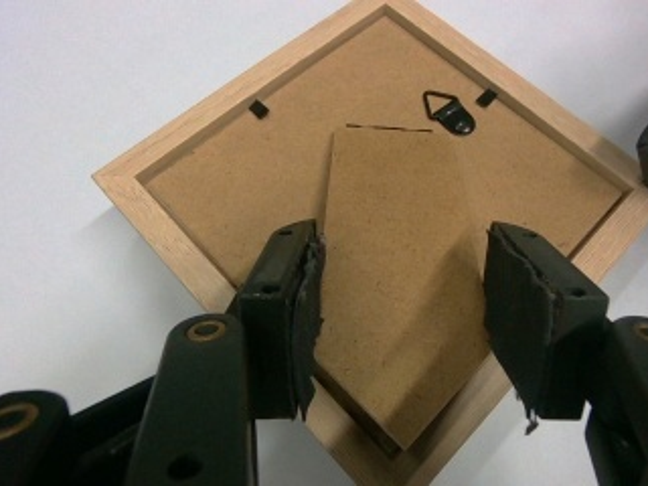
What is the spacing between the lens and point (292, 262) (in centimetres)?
8.2

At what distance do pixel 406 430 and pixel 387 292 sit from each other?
0.028m

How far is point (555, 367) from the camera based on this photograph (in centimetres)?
6.5

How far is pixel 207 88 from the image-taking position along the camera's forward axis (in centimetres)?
18.1

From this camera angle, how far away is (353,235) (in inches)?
4.06

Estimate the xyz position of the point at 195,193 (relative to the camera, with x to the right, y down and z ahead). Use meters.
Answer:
(-0.037, -0.015, 0.132)

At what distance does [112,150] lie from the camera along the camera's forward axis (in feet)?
0.565

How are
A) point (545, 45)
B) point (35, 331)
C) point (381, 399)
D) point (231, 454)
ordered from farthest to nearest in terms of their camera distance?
point (545, 45)
point (35, 331)
point (381, 399)
point (231, 454)

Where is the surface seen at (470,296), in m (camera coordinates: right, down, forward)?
(0.033, 0.012, 0.095)

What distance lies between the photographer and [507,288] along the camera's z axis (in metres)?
0.081

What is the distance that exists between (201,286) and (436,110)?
89 mm

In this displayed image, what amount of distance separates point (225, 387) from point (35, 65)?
0.193 meters

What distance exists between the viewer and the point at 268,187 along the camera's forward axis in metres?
0.131

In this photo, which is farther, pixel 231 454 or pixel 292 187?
pixel 292 187

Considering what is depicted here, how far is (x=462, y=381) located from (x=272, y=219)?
2.66 inches

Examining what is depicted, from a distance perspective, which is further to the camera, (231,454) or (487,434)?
(487,434)

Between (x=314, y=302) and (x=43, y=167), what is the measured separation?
0.450ft

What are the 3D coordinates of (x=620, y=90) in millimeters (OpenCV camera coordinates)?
(121, -63, 168)

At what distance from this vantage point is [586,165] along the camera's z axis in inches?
4.97

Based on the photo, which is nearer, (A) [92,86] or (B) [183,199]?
(B) [183,199]

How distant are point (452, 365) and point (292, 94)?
0.323 feet

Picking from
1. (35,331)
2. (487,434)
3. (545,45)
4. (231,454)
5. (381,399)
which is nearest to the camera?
(231,454)

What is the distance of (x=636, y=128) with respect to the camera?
0.161 metres
